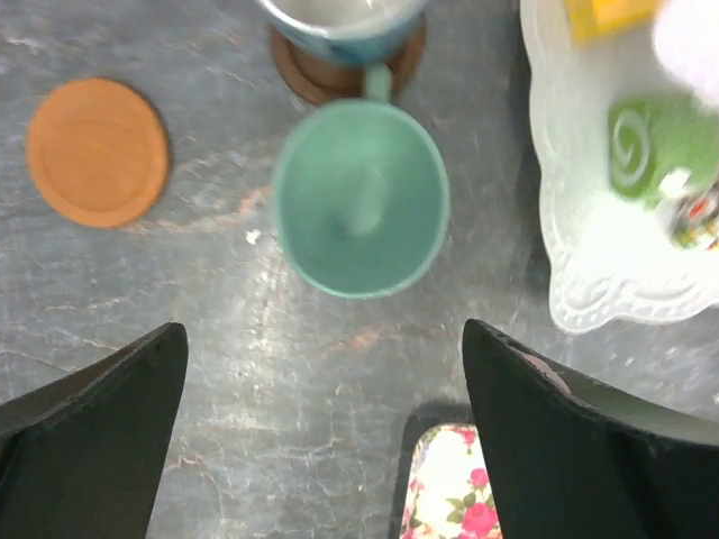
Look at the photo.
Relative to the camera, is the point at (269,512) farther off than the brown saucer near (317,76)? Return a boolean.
true
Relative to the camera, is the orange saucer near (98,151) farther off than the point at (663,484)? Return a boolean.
true
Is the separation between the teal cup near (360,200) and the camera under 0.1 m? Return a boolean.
false
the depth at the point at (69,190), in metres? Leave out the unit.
0.290
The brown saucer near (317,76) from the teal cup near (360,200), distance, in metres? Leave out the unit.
0.076
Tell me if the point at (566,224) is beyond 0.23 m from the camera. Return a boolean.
true
